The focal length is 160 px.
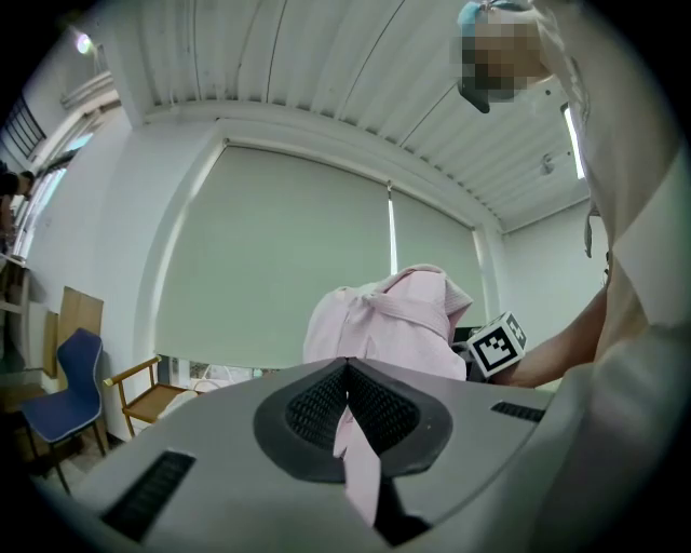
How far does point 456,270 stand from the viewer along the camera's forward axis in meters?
1.858

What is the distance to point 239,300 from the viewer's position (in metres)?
0.956

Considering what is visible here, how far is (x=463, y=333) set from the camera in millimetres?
1120

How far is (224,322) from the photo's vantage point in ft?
2.914

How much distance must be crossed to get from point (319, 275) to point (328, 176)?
1011mm

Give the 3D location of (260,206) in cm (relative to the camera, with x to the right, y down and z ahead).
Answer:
(-66.5, -55.3, 114.2)

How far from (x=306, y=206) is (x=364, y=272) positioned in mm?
741

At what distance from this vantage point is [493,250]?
2155 mm

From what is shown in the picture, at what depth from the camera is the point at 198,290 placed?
860mm

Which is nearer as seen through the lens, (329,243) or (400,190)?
(329,243)

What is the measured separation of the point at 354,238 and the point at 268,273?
0.763m

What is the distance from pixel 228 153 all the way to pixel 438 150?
2.265 meters

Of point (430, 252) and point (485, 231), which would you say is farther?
point (485, 231)

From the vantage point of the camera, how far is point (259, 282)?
3.387 feet

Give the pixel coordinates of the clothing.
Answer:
[394,323]

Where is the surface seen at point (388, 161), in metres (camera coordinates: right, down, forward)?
(0.463, -1.254, 1.521)

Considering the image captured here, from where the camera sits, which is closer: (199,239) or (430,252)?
(199,239)

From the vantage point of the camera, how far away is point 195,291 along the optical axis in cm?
85.3
